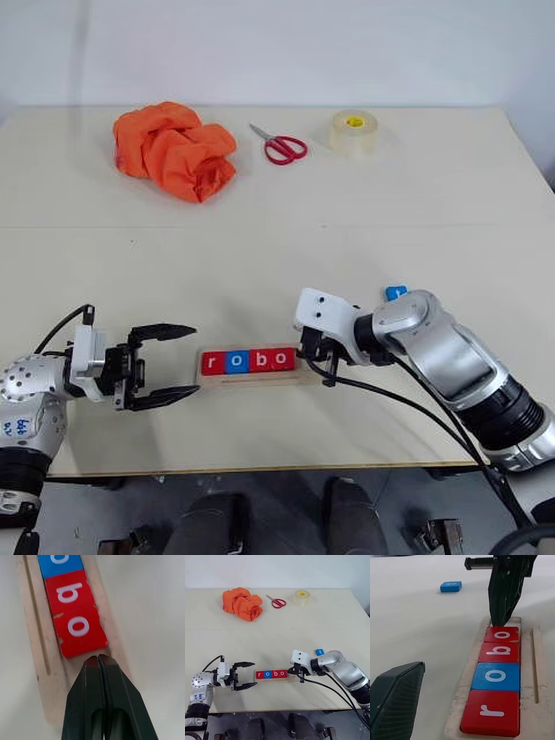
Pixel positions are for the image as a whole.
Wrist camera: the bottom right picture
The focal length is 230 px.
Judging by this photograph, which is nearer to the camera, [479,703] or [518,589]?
[479,703]

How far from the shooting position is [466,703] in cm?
13.4

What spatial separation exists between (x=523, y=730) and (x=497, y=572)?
0.148 meters

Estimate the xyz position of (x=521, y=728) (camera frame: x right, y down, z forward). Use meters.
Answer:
(0.032, 0.043, 0.118)

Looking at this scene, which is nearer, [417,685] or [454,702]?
[417,685]

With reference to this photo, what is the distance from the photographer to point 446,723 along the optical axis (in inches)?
5.09

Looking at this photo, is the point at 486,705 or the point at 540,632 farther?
the point at 540,632

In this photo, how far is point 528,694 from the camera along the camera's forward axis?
139 mm

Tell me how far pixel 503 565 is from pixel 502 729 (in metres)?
0.153

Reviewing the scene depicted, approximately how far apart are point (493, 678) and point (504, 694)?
17mm

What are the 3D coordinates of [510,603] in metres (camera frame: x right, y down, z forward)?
(0.045, -0.040, 0.211)

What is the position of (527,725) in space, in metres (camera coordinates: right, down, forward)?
(0.035, 0.042, 0.119)

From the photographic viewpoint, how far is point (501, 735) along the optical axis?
116 millimetres

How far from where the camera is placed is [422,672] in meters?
0.106

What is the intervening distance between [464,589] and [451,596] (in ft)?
0.122

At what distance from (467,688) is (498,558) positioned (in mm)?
130

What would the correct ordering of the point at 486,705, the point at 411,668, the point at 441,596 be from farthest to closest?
1. the point at 441,596
2. the point at 486,705
3. the point at 411,668

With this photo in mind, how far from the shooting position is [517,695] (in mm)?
134

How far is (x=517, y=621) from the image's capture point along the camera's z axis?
219 mm

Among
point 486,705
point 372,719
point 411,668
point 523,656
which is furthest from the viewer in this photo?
point 523,656

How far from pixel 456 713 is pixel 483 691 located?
2.1cm

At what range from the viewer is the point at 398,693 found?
73mm

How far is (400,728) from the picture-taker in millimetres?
75
